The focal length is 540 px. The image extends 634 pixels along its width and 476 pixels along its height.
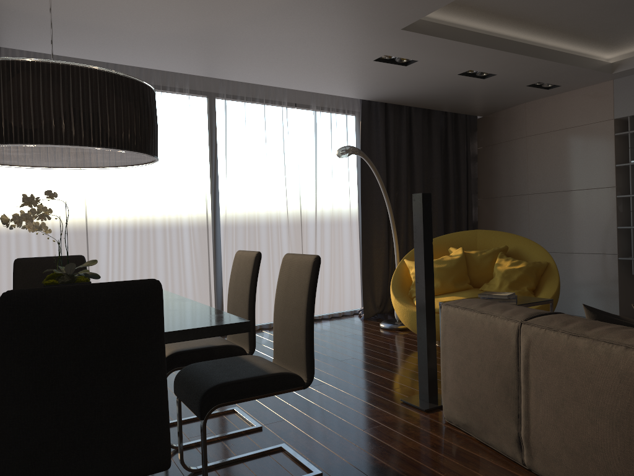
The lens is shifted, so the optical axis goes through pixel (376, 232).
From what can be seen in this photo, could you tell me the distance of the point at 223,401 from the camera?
2.14 metres

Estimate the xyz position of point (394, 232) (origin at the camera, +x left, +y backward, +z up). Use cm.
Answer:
(-19, -570, 0)

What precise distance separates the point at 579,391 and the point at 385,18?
2.77 meters

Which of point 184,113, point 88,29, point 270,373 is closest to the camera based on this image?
point 270,373

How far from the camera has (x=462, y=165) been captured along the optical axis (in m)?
7.27

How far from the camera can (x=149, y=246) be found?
512 centimetres

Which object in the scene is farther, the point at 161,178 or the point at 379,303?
the point at 379,303

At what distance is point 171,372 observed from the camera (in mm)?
2706

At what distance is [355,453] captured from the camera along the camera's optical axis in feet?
8.56

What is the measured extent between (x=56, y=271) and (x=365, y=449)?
5.20ft

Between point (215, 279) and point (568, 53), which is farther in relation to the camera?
point (215, 279)

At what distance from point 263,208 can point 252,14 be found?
8.54 feet

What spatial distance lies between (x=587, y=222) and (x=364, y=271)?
8.27ft

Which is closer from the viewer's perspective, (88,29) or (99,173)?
(88,29)

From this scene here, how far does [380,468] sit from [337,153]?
2.74 m

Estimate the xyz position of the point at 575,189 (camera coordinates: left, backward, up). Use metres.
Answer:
(-2.20, -6.03, 0.47)

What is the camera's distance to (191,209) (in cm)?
542

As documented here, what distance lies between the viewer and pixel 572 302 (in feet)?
20.1

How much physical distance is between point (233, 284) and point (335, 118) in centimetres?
372

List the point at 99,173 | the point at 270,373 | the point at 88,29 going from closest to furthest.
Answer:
the point at 270,373, the point at 88,29, the point at 99,173

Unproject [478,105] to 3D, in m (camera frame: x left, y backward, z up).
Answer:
(-1.24, -6.66, 1.55)

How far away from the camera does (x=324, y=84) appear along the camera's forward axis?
17.8 ft

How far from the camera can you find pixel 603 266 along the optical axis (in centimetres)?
577
